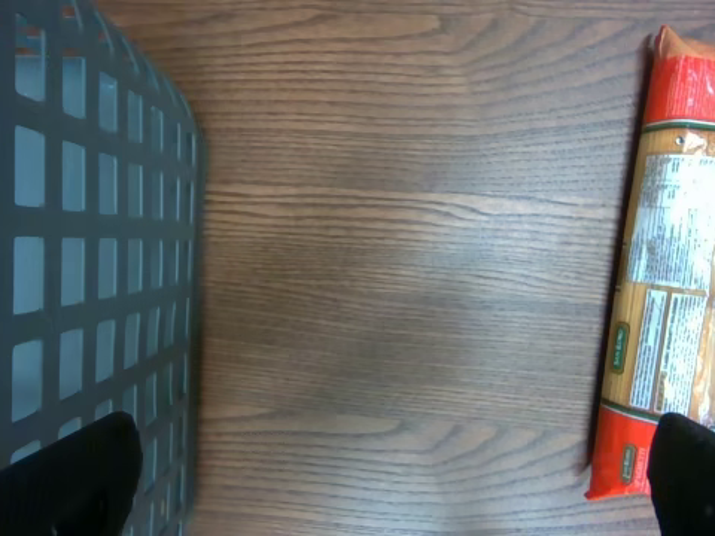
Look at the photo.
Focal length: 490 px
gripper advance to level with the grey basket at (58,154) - 12.3 cm
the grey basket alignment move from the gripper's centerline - 13.2 cm left / 2.9 cm up
